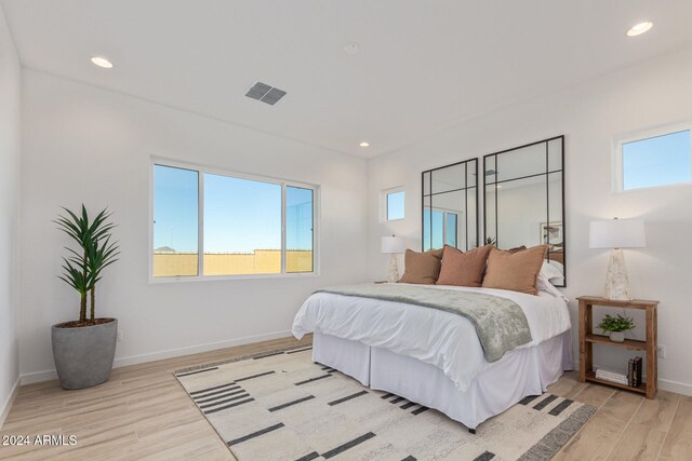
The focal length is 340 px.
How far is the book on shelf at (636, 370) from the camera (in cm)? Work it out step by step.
Edge pixels: (637, 356), (637, 387)
Real span ~ 24.0 cm
Apparent span = 387 - 356 = 31 px
Depth = focal length * real span / apparent span = 340 * 24.0 / 31 = 263.2 cm
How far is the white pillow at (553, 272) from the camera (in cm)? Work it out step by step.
Edge pixels: (540, 272), (563, 272)
Real span ~ 21.7 cm
Apparent span = 563 - 540 = 23 px
Depth = focal length * real span / apparent span = 340 * 21.7 / 23 = 320.8 cm
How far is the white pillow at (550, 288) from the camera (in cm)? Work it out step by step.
Edge pixels: (539, 273), (566, 301)
Real span ~ 35.4 cm
Apparent span = sqrt((566 - 539)**2 + (301 - 273)**2) = 39 px
Depth = focal length * real span / apparent span = 340 * 35.4 / 39 = 308.6 cm
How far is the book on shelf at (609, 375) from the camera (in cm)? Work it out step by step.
Edge pixels: (594, 371), (628, 379)
Real span ~ 27.6 cm
Apparent span = sqrt((628 - 594)**2 + (379 - 371)**2) = 35 px
Depth = focal length * real span / apparent span = 340 * 27.6 / 35 = 268.1 cm
